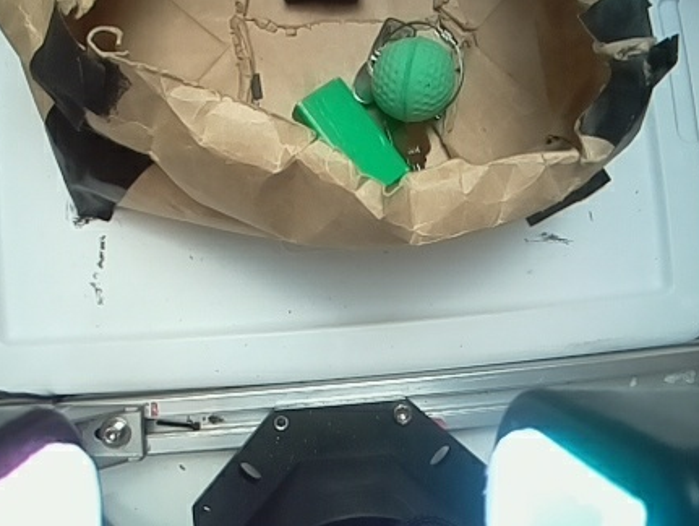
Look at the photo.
Operator: Could you work out the distance between the surface at (532, 112) and the surface at (313, 81)?
Robot: 11.3 cm
Operator: distance the surface at (500, 12) and the surface at (485, 245)
Robot: 12.1 cm
Operator: How much distance lies between the surface at (560, 348) and the surface at (427, 396), point to point?
Robot: 7.3 cm
Operator: So how far away from us is the surface at (532, 112) in this picture?
Robot: 28.2 cm
Operator: camera to the surface at (500, 12) distance pls
Robot: 28.0 cm
